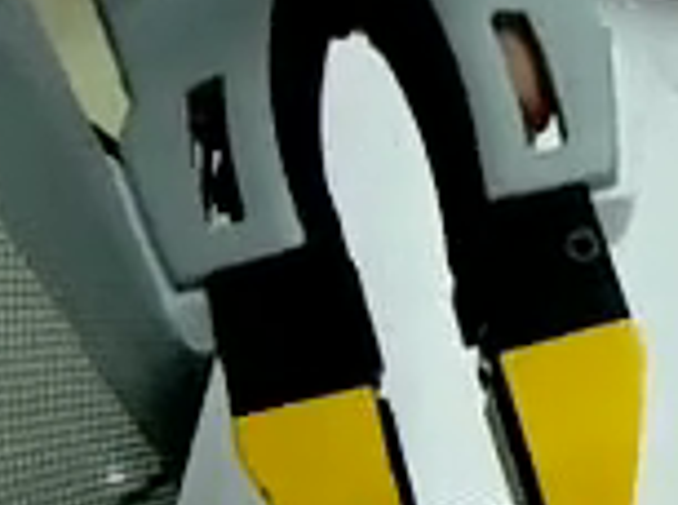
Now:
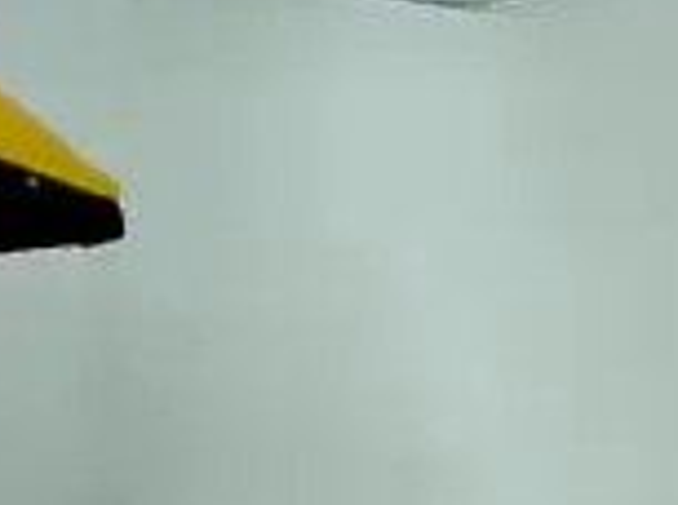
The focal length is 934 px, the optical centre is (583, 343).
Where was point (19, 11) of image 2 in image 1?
hidden
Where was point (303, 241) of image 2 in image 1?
[666, 275]
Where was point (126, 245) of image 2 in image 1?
hidden
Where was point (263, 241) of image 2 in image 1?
[639, 265]
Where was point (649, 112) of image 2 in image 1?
out of view
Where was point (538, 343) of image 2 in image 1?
out of view
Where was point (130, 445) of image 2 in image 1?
hidden
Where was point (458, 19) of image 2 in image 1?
out of view
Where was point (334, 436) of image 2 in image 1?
out of view
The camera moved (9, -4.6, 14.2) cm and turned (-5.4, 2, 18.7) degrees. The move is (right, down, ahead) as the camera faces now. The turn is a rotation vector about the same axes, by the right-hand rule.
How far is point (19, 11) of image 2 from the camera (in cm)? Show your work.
Same point in image 1: hidden, so can't triangulate
Depth by eye ≈ 40.2 cm
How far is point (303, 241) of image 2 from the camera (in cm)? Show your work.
Same point in image 1: (666, 275)
Lens distortion: too large to triangulate
Depth by eye ≈ 27.3 cm
